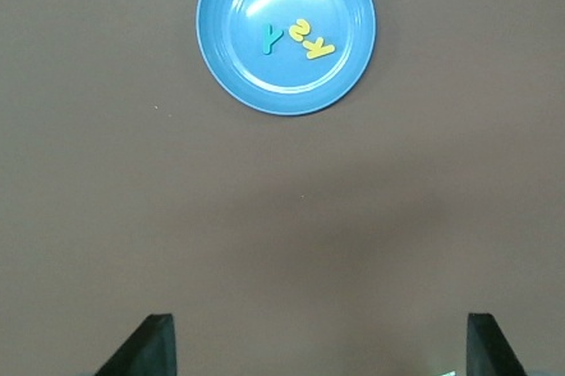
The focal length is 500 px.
> Operator question: how far should I jog the arm left/right and up/down to center on the blue plate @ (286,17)? In centimeters, please. Round it. Reply in plain English.
That's 7 cm left and 16 cm up.
> How far does the hand have to reach forward to get level with the blue plate? In centimeters, please. Round it. Reply in plain English.
That'd be 41 cm.
